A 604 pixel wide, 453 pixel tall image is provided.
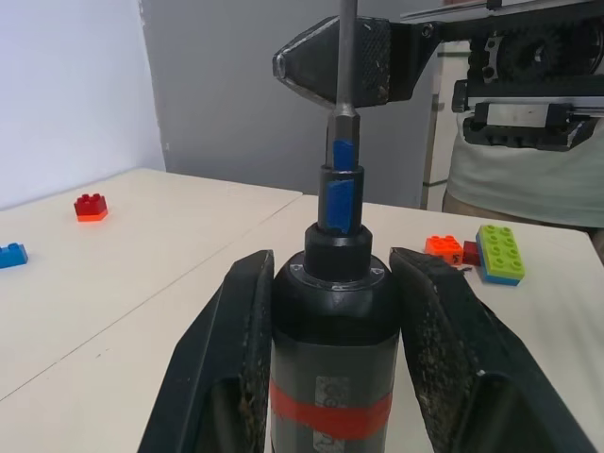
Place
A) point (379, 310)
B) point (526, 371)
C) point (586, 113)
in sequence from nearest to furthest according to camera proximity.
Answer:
point (526, 371) → point (379, 310) → point (586, 113)

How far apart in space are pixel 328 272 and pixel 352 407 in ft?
0.104

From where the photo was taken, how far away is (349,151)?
0.078 metres

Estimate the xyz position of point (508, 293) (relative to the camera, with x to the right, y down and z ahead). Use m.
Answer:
(0.210, 0.073, 0.386)

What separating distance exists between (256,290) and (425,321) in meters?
0.034

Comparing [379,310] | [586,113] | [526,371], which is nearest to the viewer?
[526,371]

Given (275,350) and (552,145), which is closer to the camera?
(275,350)

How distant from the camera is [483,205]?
2.882 feet

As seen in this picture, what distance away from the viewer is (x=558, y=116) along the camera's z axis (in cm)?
12.3

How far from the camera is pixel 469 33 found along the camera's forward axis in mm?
143

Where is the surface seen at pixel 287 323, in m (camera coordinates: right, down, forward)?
(-0.004, 0.023, 0.086)

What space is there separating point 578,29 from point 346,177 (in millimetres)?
103

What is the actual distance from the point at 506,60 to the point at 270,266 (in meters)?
0.113

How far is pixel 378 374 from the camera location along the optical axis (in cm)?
8.6

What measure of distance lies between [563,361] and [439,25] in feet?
0.940

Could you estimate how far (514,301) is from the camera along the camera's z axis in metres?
0.373

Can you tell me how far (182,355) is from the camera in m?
0.063

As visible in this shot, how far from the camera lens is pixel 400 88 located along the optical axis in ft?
0.500

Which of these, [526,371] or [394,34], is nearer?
[526,371]

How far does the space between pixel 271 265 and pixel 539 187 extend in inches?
36.25

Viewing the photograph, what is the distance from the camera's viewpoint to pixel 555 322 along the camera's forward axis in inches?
13.48

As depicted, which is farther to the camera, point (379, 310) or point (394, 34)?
point (394, 34)

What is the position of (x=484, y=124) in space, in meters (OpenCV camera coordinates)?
(0.067, -0.038, 0.141)
